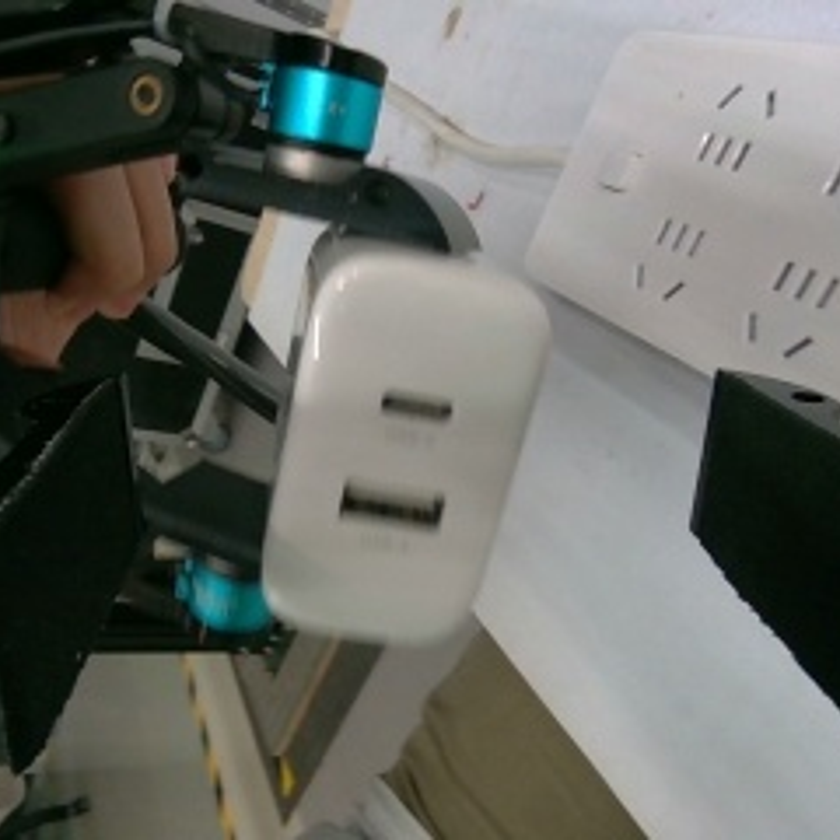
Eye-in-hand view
- I'm curious how wide the charger is.
A) 1.3 in
B) 0.3 in
C) 0.4 in
D) 0.7 in
- A
- Give me the direct distance from the charger at (421, 348) to the slotted white power strip at (813, 218).
A) 5.6 in
B) 35.9 in
C) 19.4 in
D) 10.4 in
- A
- Which one is closer up, the slotted white power strip or the charger?
A) the slotted white power strip
B) the charger
- B
